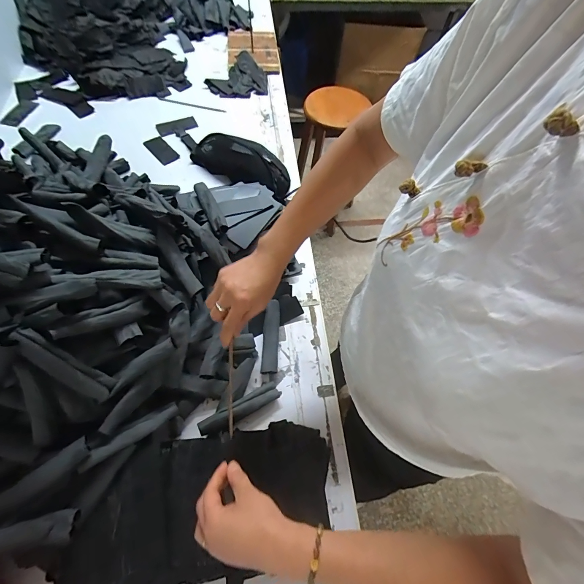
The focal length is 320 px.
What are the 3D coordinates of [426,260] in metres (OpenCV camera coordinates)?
(0.106, -0.025, 0.248)

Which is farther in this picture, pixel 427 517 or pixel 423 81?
pixel 427 517

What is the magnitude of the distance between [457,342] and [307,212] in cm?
30.6

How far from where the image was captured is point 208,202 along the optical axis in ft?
2.258

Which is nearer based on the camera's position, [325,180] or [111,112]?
[325,180]

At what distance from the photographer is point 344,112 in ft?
4.381

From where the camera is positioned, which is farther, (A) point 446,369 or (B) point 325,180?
(B) point 325,180

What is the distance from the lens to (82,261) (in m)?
0.490

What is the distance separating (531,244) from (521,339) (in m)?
0.058

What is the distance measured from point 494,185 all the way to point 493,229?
29mm

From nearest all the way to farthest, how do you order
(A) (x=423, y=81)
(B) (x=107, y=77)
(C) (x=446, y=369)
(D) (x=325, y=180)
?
(C) (x=446, y=369) < (A) (x=423, y=81) < (D) (x=325, y=180) < (B) (x=107, y=77)

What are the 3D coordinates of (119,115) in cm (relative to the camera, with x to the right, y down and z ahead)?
(-54.8, -55.8, 100.0)

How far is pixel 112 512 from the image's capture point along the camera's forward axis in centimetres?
44.7

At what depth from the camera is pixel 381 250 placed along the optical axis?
29.0 cm

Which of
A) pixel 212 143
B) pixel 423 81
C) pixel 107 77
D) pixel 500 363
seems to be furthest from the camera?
pixel 107 77

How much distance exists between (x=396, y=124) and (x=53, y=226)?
19.25 inches

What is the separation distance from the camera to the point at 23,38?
0.985m

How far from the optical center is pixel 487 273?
21.7 centimetres

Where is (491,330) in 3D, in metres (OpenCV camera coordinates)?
(0.132, 0.025, 0.208)

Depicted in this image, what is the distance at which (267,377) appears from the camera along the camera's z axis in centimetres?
62.1

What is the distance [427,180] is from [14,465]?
2.070 ft

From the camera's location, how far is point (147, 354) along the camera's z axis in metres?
0.507

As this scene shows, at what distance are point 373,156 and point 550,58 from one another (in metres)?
0.257
